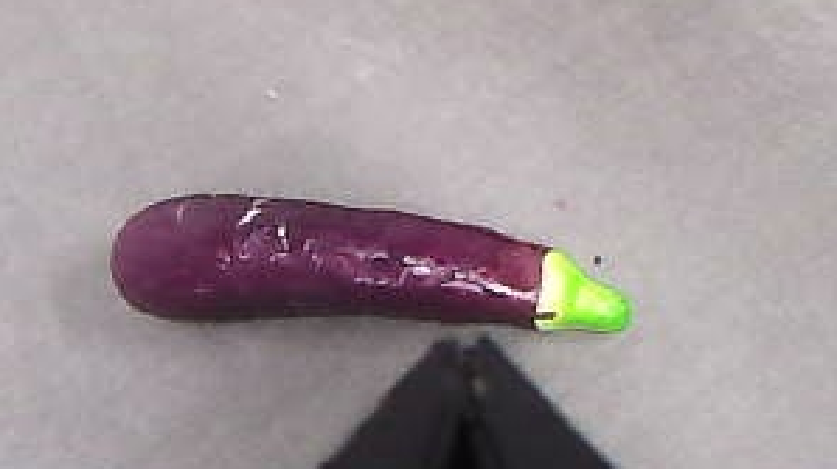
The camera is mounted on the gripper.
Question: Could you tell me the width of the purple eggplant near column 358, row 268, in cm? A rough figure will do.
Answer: Around 3 cm across.

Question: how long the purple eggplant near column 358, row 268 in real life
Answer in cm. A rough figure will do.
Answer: Maybe 15 cm.

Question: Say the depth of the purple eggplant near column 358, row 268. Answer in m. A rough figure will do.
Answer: 0.40 m or so.

